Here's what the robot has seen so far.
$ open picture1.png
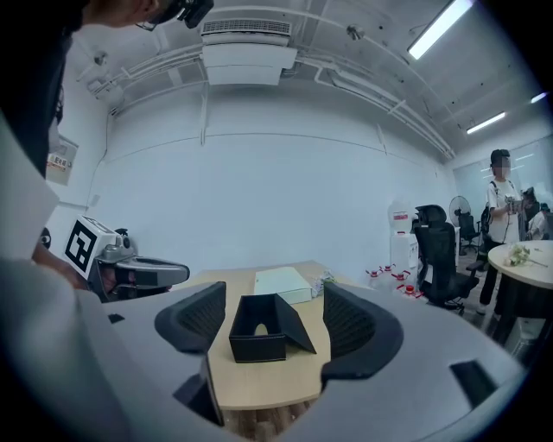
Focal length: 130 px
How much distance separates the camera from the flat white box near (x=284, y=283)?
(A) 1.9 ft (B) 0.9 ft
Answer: A
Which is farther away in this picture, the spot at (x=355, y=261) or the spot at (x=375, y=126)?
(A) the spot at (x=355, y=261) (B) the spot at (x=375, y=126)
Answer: B
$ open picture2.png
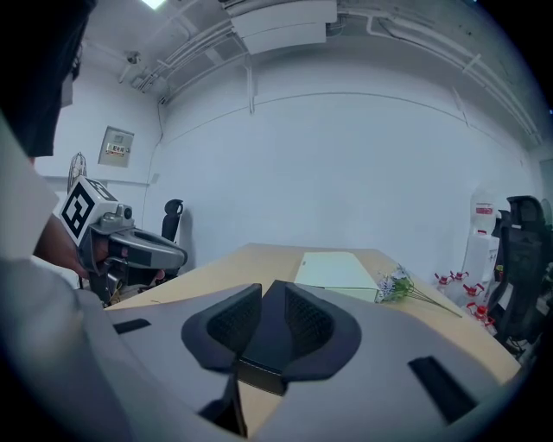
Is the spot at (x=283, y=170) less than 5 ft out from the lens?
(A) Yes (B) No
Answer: A
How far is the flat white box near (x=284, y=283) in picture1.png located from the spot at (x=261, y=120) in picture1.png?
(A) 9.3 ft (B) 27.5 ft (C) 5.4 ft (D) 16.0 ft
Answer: C
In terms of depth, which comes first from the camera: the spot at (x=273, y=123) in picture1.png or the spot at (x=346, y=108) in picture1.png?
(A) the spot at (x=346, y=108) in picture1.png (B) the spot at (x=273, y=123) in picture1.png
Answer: B
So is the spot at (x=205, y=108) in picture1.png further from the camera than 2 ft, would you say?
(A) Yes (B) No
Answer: A
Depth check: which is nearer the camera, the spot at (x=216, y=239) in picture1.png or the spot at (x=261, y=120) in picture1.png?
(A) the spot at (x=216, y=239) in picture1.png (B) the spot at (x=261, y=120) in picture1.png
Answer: A
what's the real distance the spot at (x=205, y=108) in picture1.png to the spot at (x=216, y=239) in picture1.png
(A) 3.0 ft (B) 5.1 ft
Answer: B
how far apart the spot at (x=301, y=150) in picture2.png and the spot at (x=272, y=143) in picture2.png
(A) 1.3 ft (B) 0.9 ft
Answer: B
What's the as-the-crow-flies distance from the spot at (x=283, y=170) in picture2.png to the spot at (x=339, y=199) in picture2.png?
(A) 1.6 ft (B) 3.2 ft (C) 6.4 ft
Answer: A
